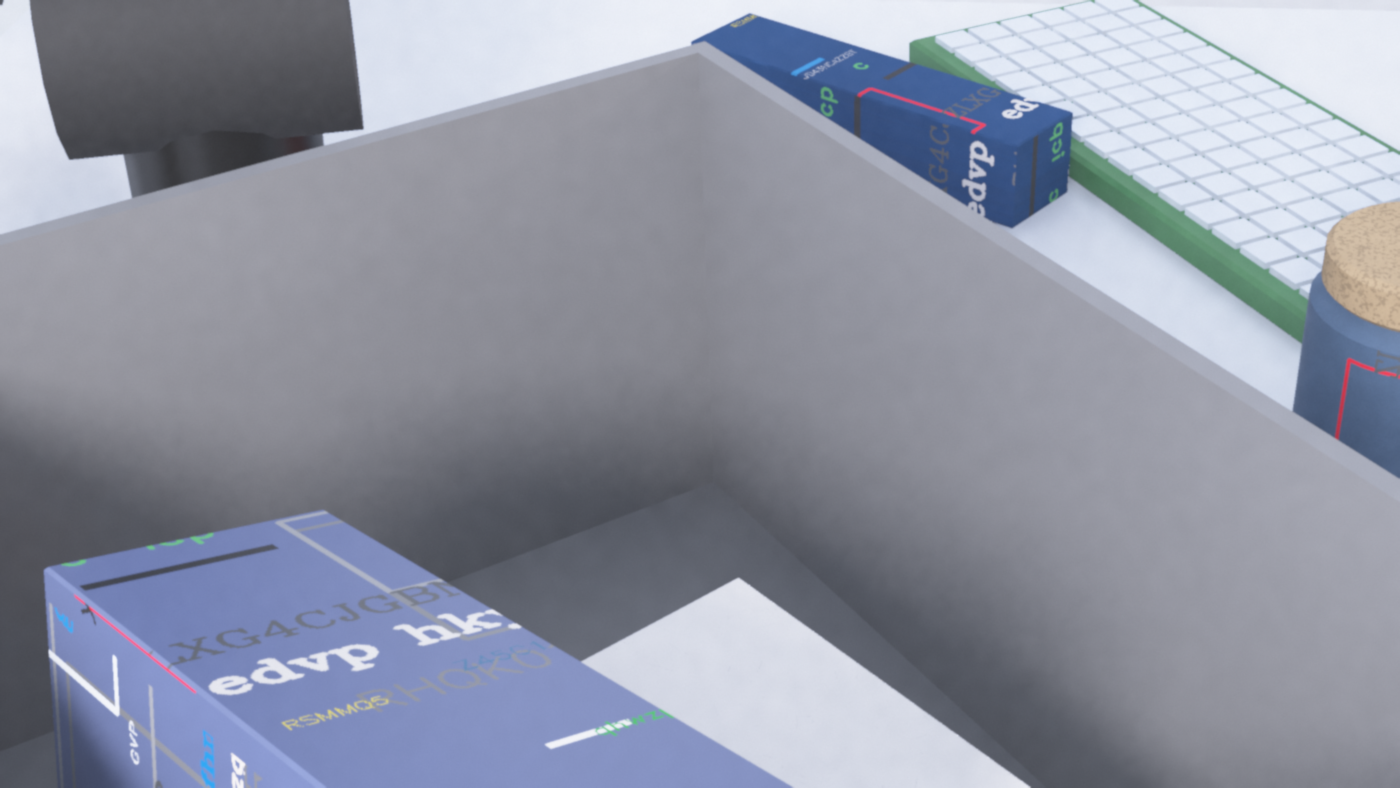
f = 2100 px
The camera is separated from the box @ [917, 116] by 0.924 meters.
Comparing how far the point at [1119, 288] and the point at [625, 405] are from the camera, the farther is the point at [1119, 288].
Taking depth into account, the point at [1119, 288] and the box @ [917, 116] are 0.123 meters apart.
In terms of distance to the camera, between the point at [60, 427] and the point at [699, 403] the larger belongs to the point at [699, 403].
The distance of the point at [60, 427] from the point at [270, 687] is about 0.239 meters.
The point at [270, 687] sits 0.398 meters from the camera.
The point at [149, 108] sits 0.732 meters from the camera.
In the real scene, the point at [699, 403] and the point at [481, 273] are separated by 0.109 meters, point to point.
